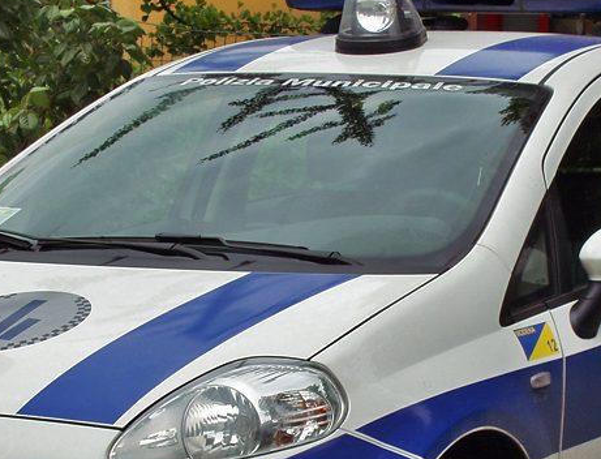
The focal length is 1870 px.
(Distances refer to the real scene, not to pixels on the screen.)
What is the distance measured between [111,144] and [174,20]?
599 centimetres

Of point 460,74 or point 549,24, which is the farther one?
point 549,24

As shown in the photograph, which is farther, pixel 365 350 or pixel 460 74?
pixel 460 74

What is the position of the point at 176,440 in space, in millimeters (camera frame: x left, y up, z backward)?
(270, -459, -4070)

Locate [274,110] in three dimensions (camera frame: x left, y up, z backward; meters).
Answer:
(0.07, 0.34, -5.40)

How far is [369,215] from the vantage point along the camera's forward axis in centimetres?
487

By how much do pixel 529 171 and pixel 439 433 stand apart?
0.93 m

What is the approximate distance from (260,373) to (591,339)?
114 cm

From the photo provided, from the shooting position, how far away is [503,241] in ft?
15.6

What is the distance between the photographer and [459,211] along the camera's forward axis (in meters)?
4.82

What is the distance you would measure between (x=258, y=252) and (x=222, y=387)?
702mm

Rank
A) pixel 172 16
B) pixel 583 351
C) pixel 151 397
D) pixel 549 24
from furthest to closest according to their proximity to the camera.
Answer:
pixel 172 16, pixel 549 24, pixel 583 351, pixel 151 397

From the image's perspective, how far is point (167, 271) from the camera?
184 inches

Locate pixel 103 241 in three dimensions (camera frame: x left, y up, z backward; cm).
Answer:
(52, -3, -497)

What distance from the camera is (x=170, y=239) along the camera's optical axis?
16.1ft

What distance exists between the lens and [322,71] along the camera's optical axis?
554 cm

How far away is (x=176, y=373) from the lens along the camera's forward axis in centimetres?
416

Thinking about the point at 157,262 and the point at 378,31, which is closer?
the point at 157,262

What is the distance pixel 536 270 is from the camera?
4.86 m

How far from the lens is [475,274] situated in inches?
182

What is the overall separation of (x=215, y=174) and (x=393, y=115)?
1.71ft

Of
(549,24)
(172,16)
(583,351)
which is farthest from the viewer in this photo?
(172,16)

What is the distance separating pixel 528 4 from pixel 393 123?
106 centimetres
